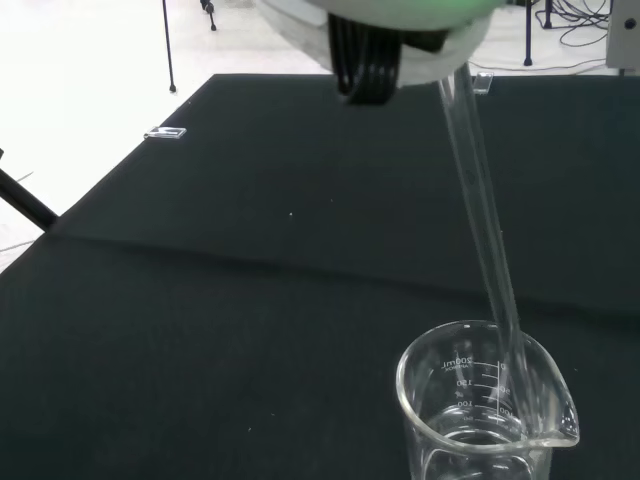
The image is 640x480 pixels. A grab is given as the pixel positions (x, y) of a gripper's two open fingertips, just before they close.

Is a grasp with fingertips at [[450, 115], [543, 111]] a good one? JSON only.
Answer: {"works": false, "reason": "misses"}

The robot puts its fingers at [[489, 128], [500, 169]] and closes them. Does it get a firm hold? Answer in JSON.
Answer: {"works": true}

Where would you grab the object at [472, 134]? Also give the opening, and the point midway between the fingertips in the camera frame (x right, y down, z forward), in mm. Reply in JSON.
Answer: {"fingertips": [[404, 169], [505, 167]], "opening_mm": 31, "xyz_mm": [42, -23, 195]}

